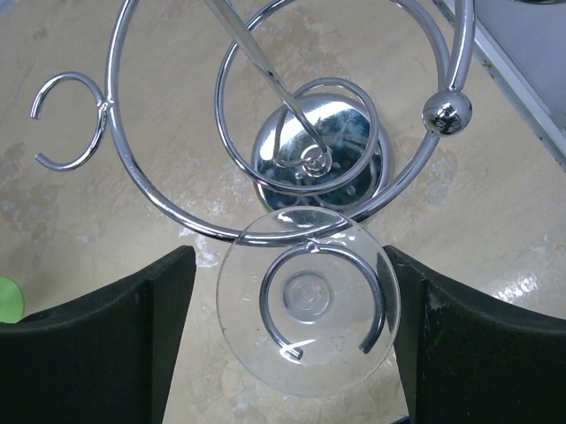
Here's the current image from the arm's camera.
the surface at <473, 165> / the surface at <161, 311> distance: 323 millimeters
the surface at <473, 165> depth: 334 millimeters
nearest pick (the surface at <443, 28>, the surface at <161, 311>): The surface at <161, 311>
